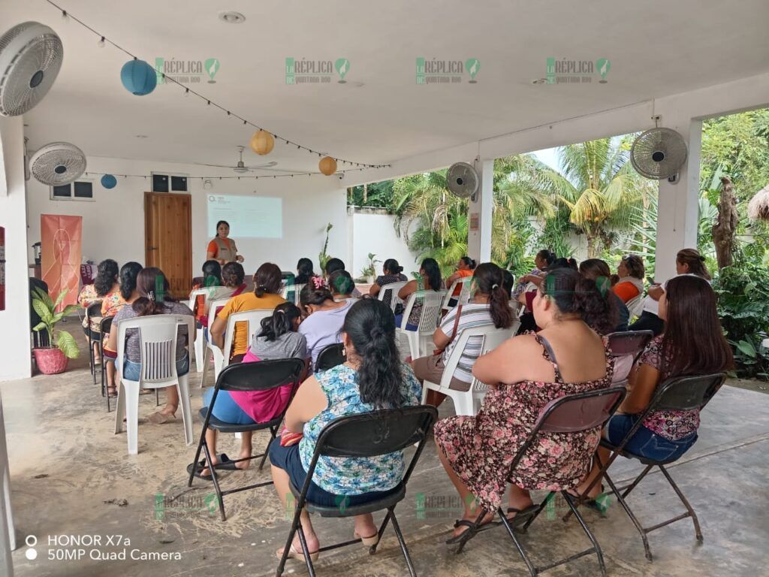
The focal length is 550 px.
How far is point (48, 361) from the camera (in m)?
5.05
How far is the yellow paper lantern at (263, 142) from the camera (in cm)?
523.4
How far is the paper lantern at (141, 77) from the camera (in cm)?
358.0
